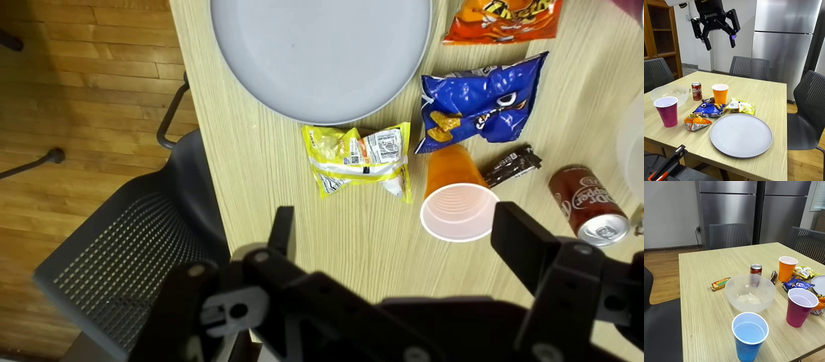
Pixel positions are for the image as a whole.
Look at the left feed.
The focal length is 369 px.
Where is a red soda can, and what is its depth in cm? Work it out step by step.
Pixel: (586, 201)
Edge pixels: (558, 169), (614, 242)
Size in pixels = sqrt((614 - 558)**2 + (242 - 169)**2) = 92 px
Physical size ~ 11.3 cm
Distance = focal length * physical size / size in pixels = 369 * 11.3 / 92 = 45.3 cm
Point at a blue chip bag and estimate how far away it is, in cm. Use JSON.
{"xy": [483, 103], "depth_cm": 43.0}
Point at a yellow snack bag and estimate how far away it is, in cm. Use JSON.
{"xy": [360, 155], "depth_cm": 49.9}
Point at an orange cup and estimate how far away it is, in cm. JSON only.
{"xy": [455, 201], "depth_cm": 50.0}
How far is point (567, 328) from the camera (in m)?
0.076
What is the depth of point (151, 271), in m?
0.914
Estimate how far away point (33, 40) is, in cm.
155.0
